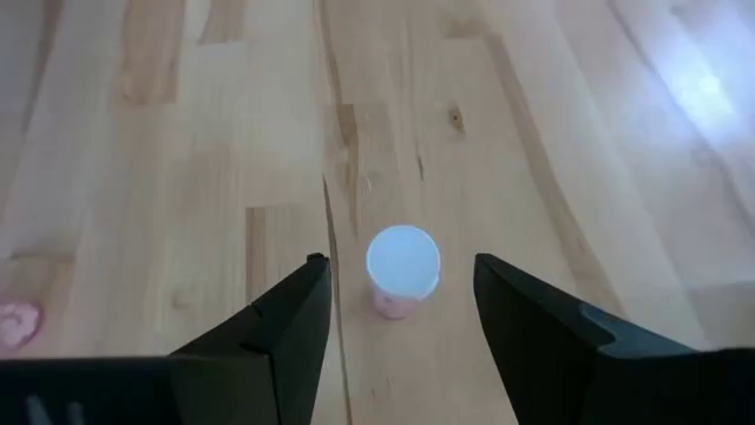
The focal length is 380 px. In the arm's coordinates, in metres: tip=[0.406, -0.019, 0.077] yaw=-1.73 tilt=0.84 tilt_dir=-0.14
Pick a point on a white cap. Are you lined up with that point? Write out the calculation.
White cap: at (402, 252)
Spot straight below the gripper: (407, 294)
Gap right in the image ≈ -0.001 m
Gap up in the image ≈ 0.015 m
Image right, in the arm's axes = (cos(yaw), sin(yaw)) = (cos(-1.73), sin(-1.73)) = (-0.159, -0.987)
Image up, in the arm's axes = (-sin(yaw), cos(yaw)) = (0.987, -0.159)
Move = gap right × image right + gap up × image up = -0.001 × (-0.159, -0.987) + 0.015 × (0.987, -0.159) = (0.015, -0.001) m
New position = tip + move = (0.406, -0.019) + (0.015, -0.001) = (0.421, -0.020) m
Length of the move = √(0.015² + (-0.001)²) = 0.015 m
Lined up (within 0.02 m)? 0.015 < 0.02, so yes
